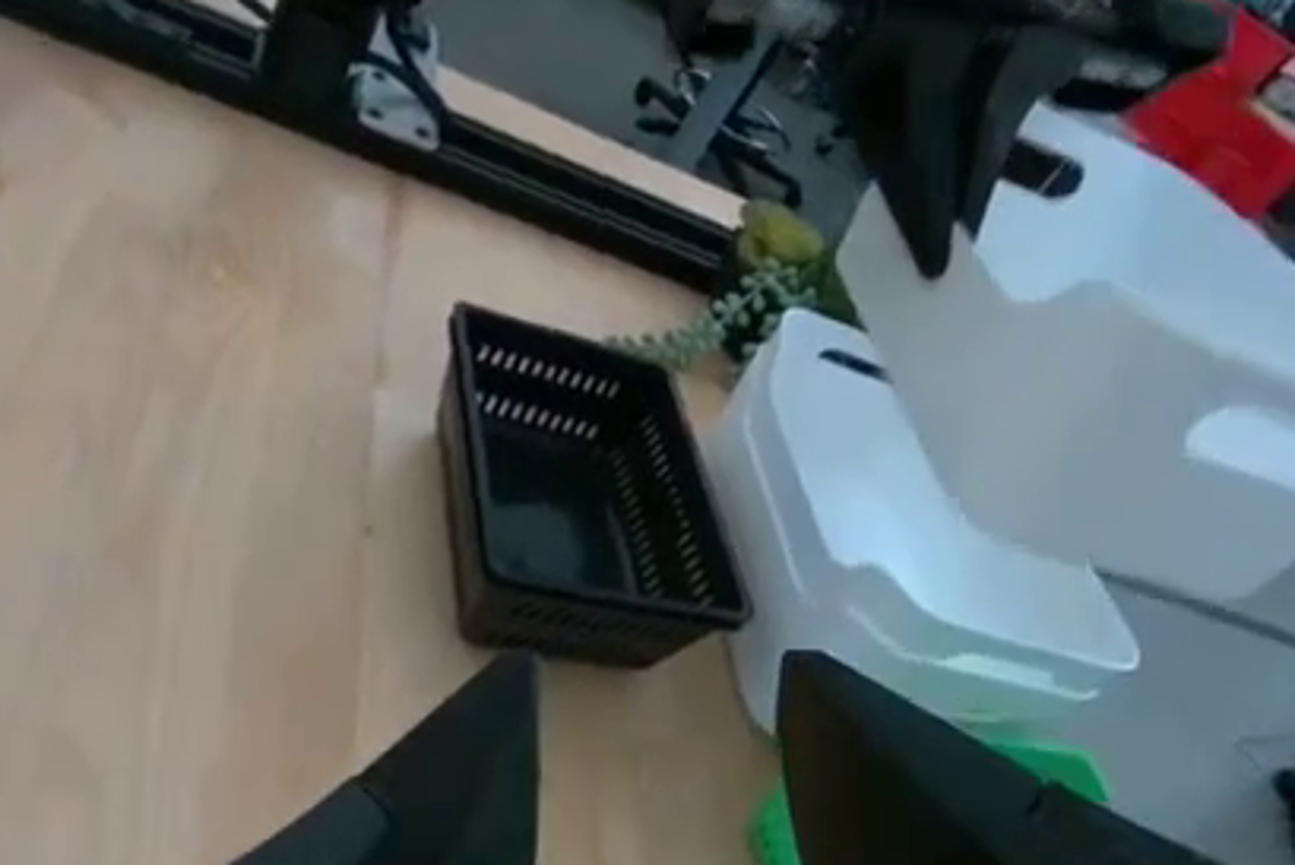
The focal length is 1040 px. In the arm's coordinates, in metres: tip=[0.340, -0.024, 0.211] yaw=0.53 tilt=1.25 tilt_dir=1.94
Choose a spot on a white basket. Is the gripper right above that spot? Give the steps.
White basket: at (979, 625)
Where the gripper would land: below the image
Gap right in the image ≈ 0.212 m
Gap up in the image ≈ 0.186 m
Image right, in the arm's axes = (cos(yaw), sin(yaw)) = (cos(0.53), sin(0.53)) = (0.863, 0.506)
Image up, in the arm's axes = (-sin(yaw), cos(yaw)) = (-0.506, 0.863)
Move = gap right × image right + gap up × image up = 0.212 × (0.863, 0.506) + 0.186 × (-0.506, 0.863) = (0.089, 0.268) m
Target = tip + move = (0.340, -0.024) + (0.089, 0.268) = (0.429, 0.244) m
Length of the move = √(0.089² + 0.268²) = 0.282 m
Lined up (within 0.02 m)? 0.282 ≥ 0.02, so no
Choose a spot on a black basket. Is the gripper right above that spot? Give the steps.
Black basket: at (593, 467)
Where the gripper would land: below the image
Gap right in the image ≈ 0.101 m
Gap up in the image ≈ 0.316 m
Image right, in the arm's axes = (cos(yaw), sin(yaw)) = (cos(0.53), sin(0.53)) = (0.863, 0.506)
Image up, in the arm's axes = (-sin(yaw), cos(yaw)) = (-0.506, 0.863)
Move = gap right × image right + gap up × image up = 0.101 × (0.863, 0.506) + 0.316 × (-0.506, 0.863) = (-0.073, 0.324) m
Target = tip + move = (0.340, -0.024) + (-0.073, 0.324) = (0.267, 0.300) m
Length of the move = √((-0.073)² + 0.324²) = 0.332 m
Lined up (within 0.02 m)? 0.332 ≥ 0.02, so no
